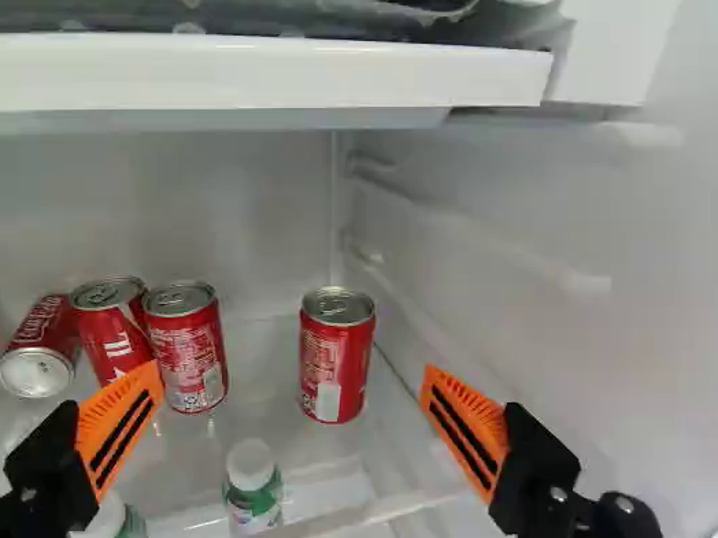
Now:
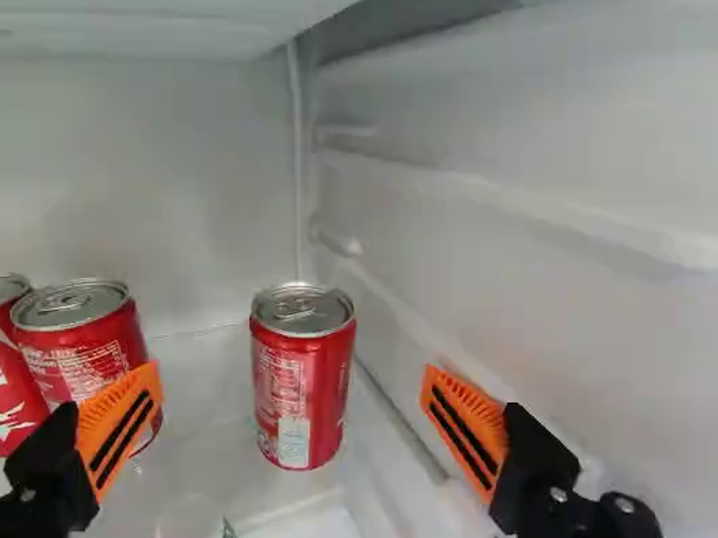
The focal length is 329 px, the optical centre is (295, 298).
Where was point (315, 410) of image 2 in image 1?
[344, 378]
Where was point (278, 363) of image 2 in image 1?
[319, 343]
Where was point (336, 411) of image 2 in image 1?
[359, 381]
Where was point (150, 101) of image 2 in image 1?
[219, 141]
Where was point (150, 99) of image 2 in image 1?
[219, 139]
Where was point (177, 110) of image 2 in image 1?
[239, 146]
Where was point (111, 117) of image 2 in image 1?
[190, 154]
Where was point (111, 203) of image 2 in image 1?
[186, 219]
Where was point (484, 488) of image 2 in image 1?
on the gripper
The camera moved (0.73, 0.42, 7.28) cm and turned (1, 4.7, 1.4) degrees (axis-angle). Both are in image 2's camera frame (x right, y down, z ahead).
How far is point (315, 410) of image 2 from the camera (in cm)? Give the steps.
In image 1: (344, 378)
Lens distortion: small
Without the rotation = (344, 378) rotated by (-1, -4.7, -1.4) degrees = (319, 382)
Parallax in y = 382 − 410 = -28 px
Pixels from centre = 382 − 298 = 84 px
Depth = (focal length × move down − pixels from centre × move ahead) ÷ parallax = (329 × 0.42 − 84 × 7.28) ÷ (-28) = (138.18 − 611.52) ÷ (-28) = -473.34 ÷ (-28) = 16.9 cm
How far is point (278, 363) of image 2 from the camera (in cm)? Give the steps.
In image 1: (319, 343)
Lens distortion: small
Without the rotation = (319, 343) rotated by (-1, -4.7, -1.4) degrees = (293, 348)
Parallax in x = 293 − 278 = 15 px
Pixels from centre = 293 − 295 = -2 px
Depth = (focal length × move right − pixels from centre × move ahead) ÷ parallax = (329 × 0.73 − (-2) × 7.28) ÷ 15 = (240.17 − (-14.56)) ÷ 15 = 254.73 ÷ 15 = 17.0 cm
